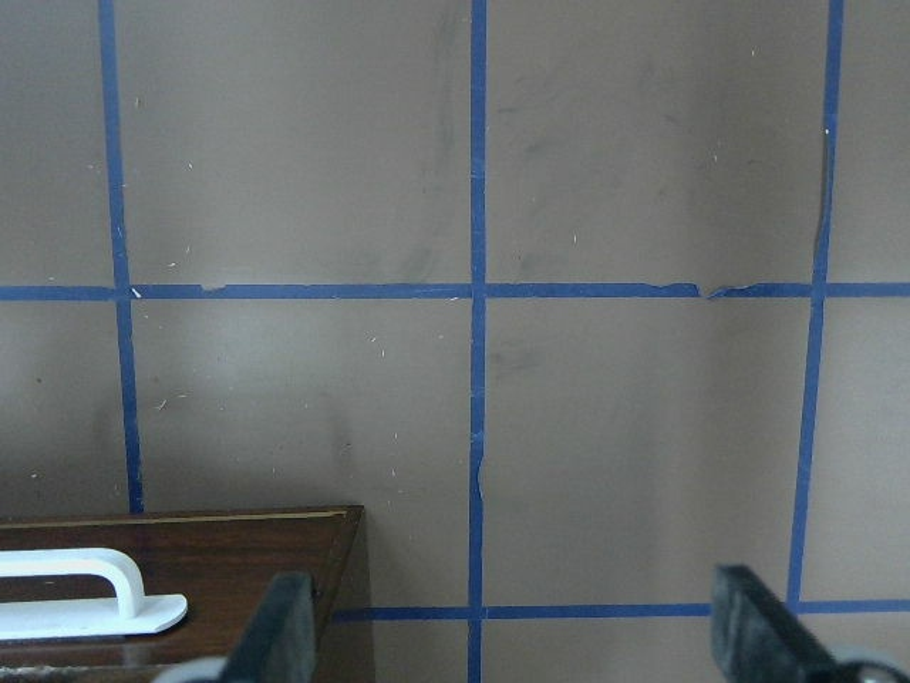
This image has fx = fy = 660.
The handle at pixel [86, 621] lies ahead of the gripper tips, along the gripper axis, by 17.0 cm.
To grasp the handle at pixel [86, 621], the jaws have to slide left.
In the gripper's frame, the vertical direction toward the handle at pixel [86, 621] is down.
